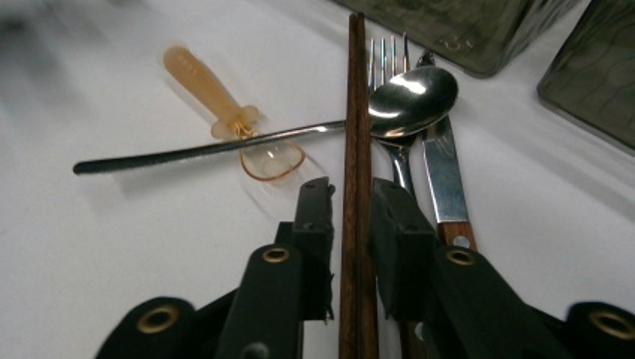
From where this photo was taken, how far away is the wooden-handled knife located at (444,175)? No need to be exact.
~6in
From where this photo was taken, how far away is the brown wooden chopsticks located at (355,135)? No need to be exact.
~6in
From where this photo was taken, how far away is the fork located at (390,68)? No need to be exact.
~7in
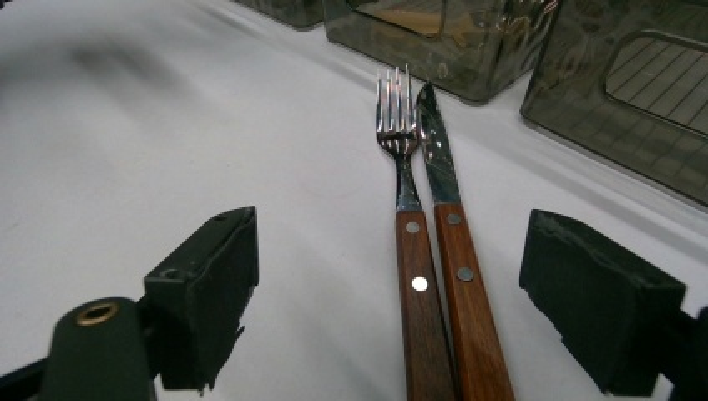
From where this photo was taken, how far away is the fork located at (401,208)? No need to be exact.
~6in
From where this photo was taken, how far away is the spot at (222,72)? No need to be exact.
~11in
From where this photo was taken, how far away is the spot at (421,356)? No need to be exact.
~5in
